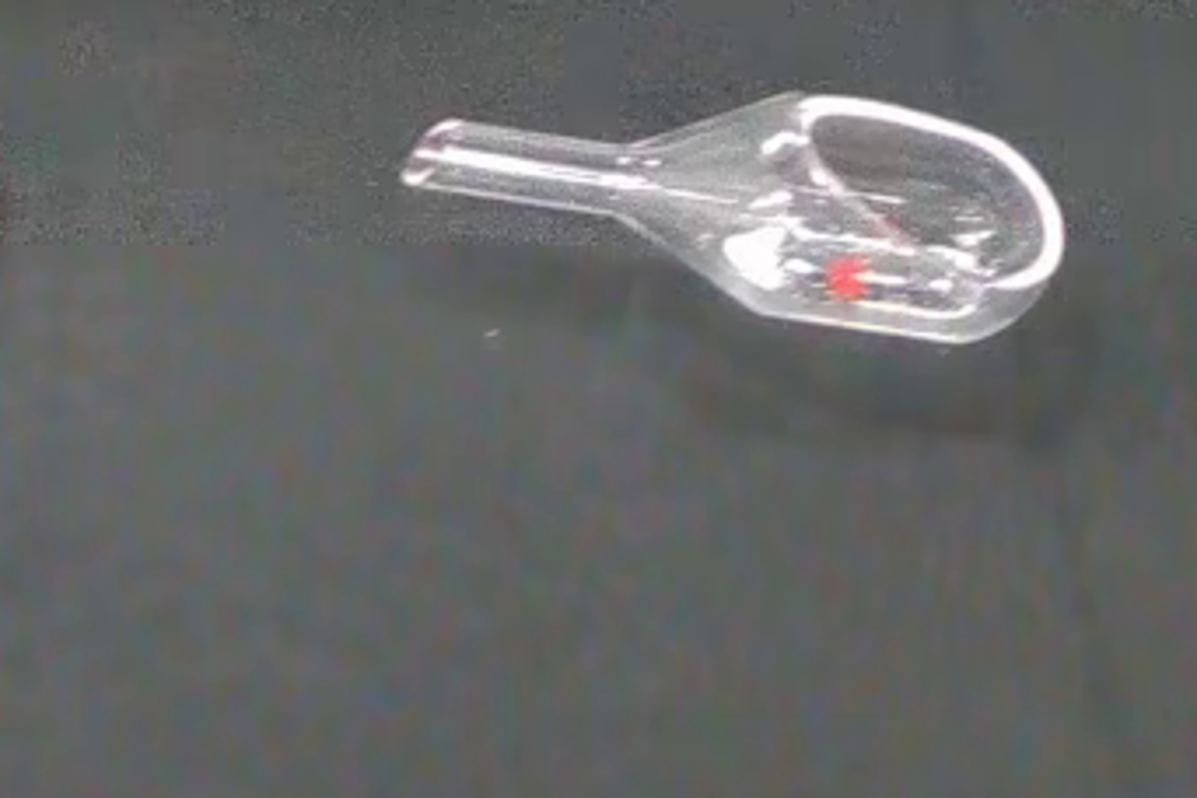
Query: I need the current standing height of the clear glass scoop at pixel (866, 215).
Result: about 29 mm
